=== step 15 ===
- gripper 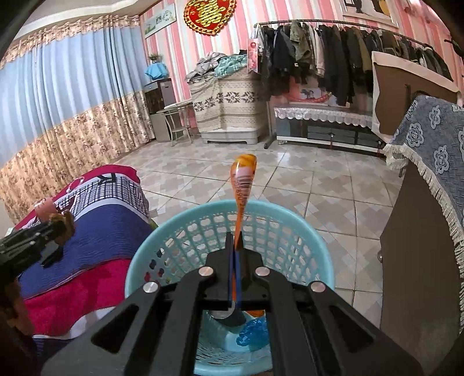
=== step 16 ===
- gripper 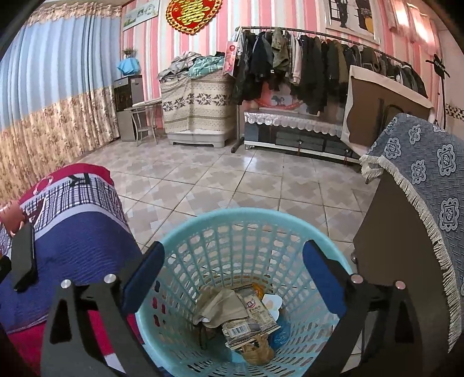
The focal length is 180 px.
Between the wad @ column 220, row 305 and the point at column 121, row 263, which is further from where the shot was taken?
the wad @ column 220, row 305

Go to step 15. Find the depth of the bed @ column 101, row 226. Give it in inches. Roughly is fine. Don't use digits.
ten inches

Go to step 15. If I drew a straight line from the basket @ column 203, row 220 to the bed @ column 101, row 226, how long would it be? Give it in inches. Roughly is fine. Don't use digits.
eight inches

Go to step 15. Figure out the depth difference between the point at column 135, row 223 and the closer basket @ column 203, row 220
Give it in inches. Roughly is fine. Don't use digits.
two inches

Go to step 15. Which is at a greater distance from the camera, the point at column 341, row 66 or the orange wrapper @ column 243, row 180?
the point at column 341, row 66

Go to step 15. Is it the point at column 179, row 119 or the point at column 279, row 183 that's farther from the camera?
the point at column 179, row 119

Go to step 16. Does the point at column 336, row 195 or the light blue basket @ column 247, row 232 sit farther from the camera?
the point at column 336, row 195

